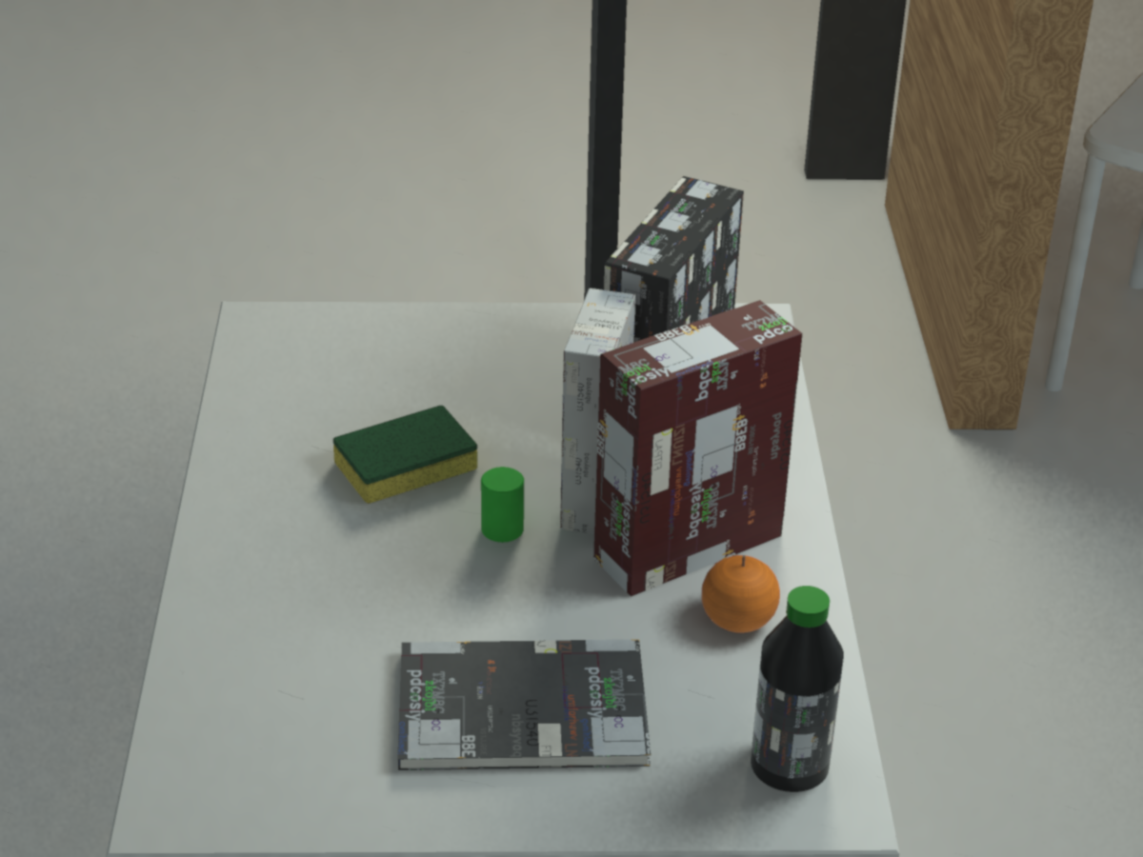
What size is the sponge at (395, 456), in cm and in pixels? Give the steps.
Physical size ≈ 11.6 cm
Opposite edges: (343, 473), (467, 433)
Size in the image = √((467 - 343)² + (473 - 433)²) = 130 px
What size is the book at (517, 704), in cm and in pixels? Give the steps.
Physical size ≈ 18.8 cm
Opposite edges: (399, 706), (645, 703)
Size in the image = √((645 - 399)² + (706 - 703)²) = 246 px
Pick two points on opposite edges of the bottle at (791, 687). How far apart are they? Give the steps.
Physical size ≈ 5.7 cm
Opposite edges: (758, 684), (838, 693)
Size in the image = √((838 - 758)² + (693 - 684)²) = 81 px
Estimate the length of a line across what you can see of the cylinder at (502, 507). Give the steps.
Physical size ≈ 6.4 cm
Opposite edges: (502, 467), (502, 542)
Size in the image = 542 - 467 = 75 px
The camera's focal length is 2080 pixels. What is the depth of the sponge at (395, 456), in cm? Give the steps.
Distance = focal length × physical size / size in the image = 2080 × 11.6 / 130 = 185.6 cm
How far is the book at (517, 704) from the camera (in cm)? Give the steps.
Distance = focal length × physical size / size in the image = 2080 × 18.8 / 246 = 159.0 cm
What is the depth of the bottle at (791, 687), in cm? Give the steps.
Distance = focal length × physical size / size in the image = 2080 × 5.7 / 81 = 146.4 cm
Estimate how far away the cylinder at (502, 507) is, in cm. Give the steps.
Distance = focal length × physical size / size in the image = 2080 × 6.4 / 75 = 177.5 cm
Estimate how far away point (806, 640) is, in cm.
146.8
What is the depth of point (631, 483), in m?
1.651
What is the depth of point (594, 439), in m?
1.719
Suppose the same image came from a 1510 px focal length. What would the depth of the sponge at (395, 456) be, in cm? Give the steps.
Distance = focal length × physical size / size in the image = 1510 × 11.6 / 130 = 134.7 cm
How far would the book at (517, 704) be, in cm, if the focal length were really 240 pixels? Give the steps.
Distance = focal length × physical size / size in the image = 240 × 18.8 / 246 = 18.3 cm
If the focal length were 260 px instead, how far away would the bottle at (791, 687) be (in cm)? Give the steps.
Distance = focal length × physical size / size in the image = 260 × 5.7 / 81 = 18.3 cm
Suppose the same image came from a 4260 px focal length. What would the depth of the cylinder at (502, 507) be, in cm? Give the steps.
Distance = focal length × physical size / size in the image = 4260 × 6.4 / 75 = 363.5 cm
